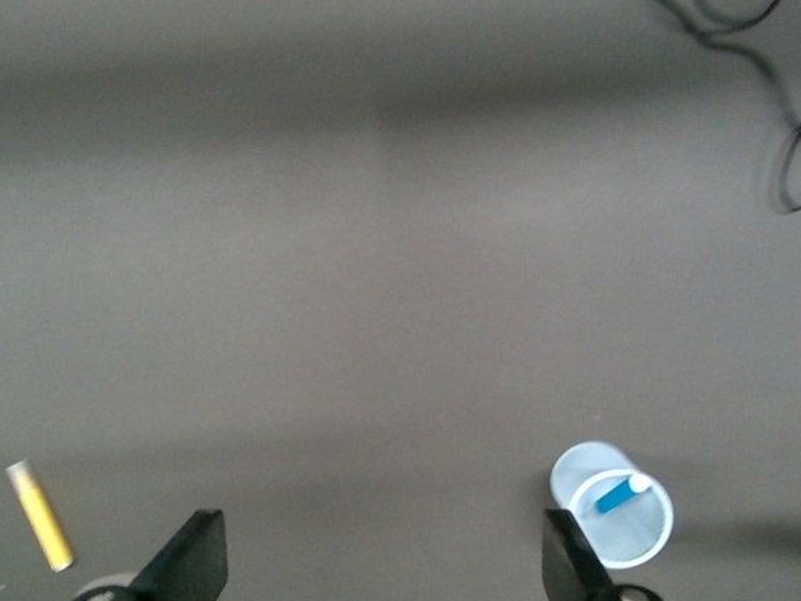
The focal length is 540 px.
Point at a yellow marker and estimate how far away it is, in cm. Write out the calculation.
Location: (42, 516)
Endpoints: (15, 464), (66, 567)
Size in pixels = √((66 − 15)² + (567 − 464)²) = 115 px
Actual size ≈ 13.2 cm
Distance from the camera = focal length × actual size / size in pixels = 540 × 13.2 / 115 = 62.0 cm
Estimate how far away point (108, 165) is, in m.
0.56
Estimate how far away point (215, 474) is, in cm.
59.5
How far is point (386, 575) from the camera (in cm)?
59.5
